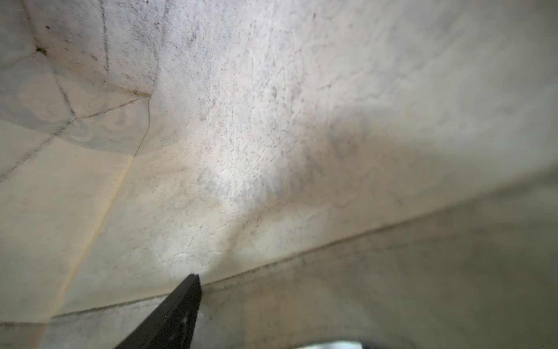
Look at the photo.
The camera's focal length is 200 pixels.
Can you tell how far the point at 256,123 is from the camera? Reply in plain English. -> 0.107 m.
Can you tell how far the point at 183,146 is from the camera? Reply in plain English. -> 0.142 m.
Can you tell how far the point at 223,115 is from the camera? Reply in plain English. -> 0.122 m.
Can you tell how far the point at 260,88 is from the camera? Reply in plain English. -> 0.105 m.
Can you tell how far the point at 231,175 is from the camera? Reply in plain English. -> 0.110 m.
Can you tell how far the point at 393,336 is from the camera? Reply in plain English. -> 0.065 m.
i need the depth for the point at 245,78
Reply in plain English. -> I'd say 0.111 m.
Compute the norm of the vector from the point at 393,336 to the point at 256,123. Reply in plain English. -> Approximately 0.100 m.
